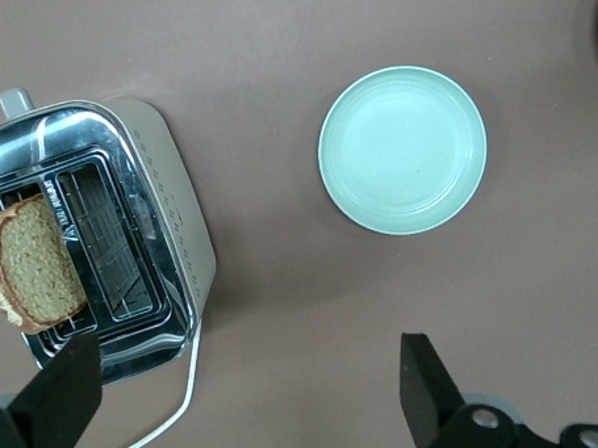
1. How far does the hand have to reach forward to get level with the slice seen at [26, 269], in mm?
239
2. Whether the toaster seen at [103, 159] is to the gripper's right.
No.
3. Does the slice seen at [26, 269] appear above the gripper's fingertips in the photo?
Yes.
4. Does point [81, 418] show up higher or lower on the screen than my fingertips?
Lower.
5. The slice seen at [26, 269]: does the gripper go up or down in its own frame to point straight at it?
down
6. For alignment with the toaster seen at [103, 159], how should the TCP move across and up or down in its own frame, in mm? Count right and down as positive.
(-142, -32)
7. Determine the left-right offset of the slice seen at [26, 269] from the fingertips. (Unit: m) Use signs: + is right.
-0.197
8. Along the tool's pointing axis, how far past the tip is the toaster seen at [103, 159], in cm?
26.7
